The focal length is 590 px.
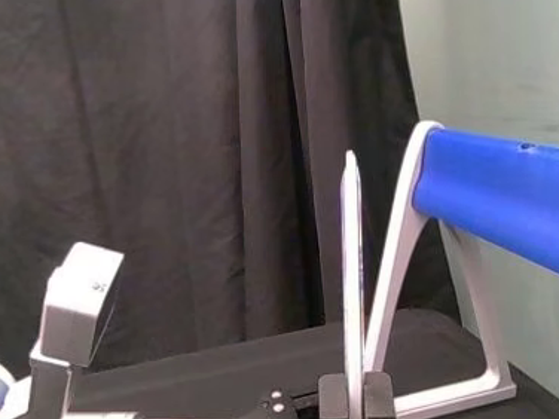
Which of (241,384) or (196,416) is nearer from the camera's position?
(196,416)

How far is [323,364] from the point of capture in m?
0.667

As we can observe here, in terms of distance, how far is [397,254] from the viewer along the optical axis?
1.642ft

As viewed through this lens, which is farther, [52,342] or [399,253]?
[399,253]

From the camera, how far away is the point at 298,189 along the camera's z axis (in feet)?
3.393

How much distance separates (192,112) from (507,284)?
2.245ft

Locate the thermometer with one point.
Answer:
(351,277)

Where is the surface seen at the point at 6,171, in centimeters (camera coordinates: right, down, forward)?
(-55.8, -7.9, 123.5)

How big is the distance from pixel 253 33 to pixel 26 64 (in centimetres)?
50.2

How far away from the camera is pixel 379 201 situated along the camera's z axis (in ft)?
3.113

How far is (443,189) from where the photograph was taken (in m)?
0.449

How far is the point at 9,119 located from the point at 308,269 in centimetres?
68.1

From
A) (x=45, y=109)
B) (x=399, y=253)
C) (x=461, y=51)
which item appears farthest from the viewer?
(x=45, y=109)

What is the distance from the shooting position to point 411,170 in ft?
1.609

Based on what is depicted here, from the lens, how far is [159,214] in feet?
3.972

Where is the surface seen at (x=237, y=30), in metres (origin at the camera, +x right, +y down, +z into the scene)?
(-0.073, -0.311, 1.007)

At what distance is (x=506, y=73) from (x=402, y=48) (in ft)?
0.603

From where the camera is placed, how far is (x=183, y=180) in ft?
3.842
